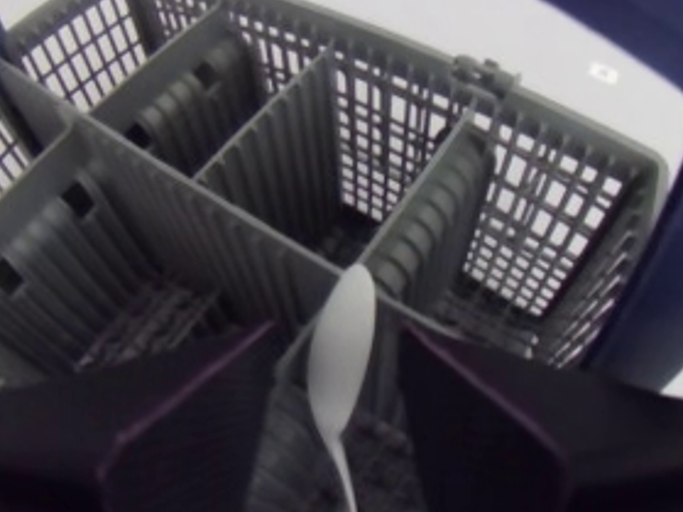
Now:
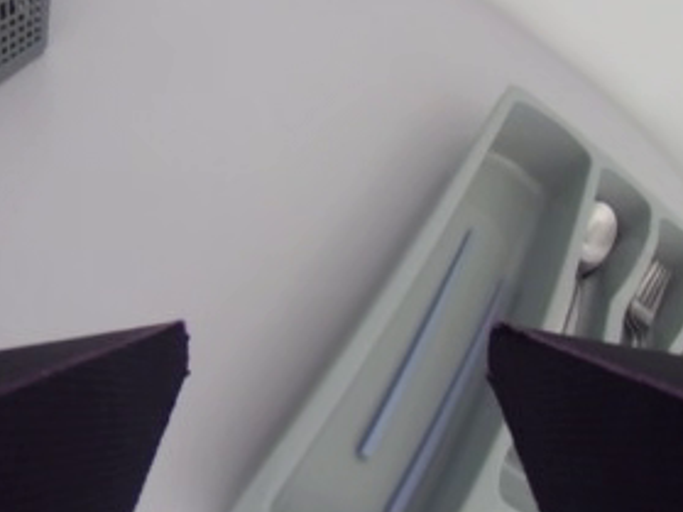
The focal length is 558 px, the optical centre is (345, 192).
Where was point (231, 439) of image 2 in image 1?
out of view
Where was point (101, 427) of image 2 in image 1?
on the gripper
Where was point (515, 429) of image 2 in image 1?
on the gripper
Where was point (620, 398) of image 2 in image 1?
on the gripper
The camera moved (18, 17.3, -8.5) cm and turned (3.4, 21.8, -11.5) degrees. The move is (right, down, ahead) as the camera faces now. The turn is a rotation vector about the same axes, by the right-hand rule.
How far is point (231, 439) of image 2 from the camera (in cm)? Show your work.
Same point in image 1: out of view, so can't triangulate
Depth by eye ≈ 23.0 cm
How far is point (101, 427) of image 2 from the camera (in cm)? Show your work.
Same point in image 1: it moves with the camera, so can't triangulate
Depth by eye ≈ 7.1 cm
